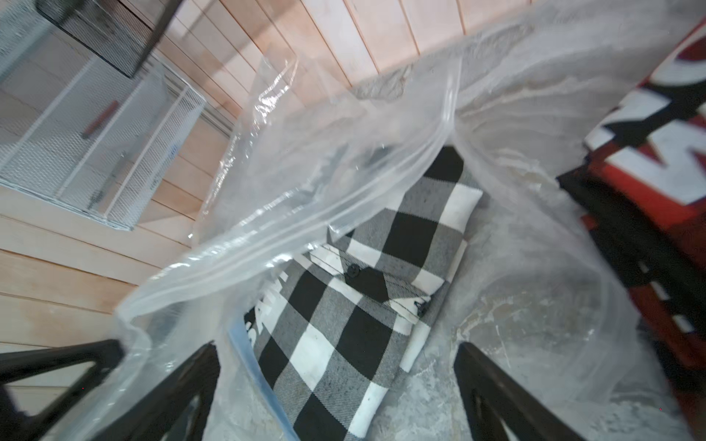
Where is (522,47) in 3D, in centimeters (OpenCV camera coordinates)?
(21.2, -18.3, 28.3)

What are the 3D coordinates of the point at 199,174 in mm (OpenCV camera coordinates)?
(-386, -112, 682)

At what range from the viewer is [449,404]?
0.602 ft

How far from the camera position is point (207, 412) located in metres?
0.083

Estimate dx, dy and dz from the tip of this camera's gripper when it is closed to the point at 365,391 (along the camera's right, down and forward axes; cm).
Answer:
(2.1, 7.9, 10.2)

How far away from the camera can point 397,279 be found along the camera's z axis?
215 millimetres

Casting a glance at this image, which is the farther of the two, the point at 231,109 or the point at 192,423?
the point at 231,109

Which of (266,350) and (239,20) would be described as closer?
(266,350)

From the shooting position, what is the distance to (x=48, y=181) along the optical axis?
452 millimetres

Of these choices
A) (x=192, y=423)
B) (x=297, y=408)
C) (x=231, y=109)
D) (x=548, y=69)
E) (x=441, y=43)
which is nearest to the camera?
(x=192, y=423)

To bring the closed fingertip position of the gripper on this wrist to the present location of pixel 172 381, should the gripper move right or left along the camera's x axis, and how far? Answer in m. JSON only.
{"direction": "left", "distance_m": 0.047}

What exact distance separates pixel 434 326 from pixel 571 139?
0.188m

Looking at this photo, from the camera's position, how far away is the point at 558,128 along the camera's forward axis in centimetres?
21.9

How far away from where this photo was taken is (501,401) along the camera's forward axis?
74 millimetres

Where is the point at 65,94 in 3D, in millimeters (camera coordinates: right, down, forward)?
(-536, -225, 481)

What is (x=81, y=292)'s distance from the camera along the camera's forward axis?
51.5 centimetres

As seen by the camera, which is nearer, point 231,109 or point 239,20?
point 239,20

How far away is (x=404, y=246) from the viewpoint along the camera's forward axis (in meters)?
0.223

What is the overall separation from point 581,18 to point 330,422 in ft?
1.432

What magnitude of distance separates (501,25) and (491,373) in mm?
403

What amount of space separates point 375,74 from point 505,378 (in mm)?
477

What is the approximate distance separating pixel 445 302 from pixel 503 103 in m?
0.210

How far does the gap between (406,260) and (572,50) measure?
257 mm

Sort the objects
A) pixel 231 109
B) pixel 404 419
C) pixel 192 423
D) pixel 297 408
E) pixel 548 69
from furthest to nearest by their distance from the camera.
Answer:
1. pixel 231 109
2. pixel 548 69
3. pixel 297 408
4. pixel 404 419
5. pixel 192 423

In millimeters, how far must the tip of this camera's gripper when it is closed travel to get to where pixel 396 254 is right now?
141

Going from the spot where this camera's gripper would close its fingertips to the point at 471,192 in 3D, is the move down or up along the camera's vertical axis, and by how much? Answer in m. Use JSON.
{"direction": "up", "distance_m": 0.071}

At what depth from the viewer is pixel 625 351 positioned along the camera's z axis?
14.4cm
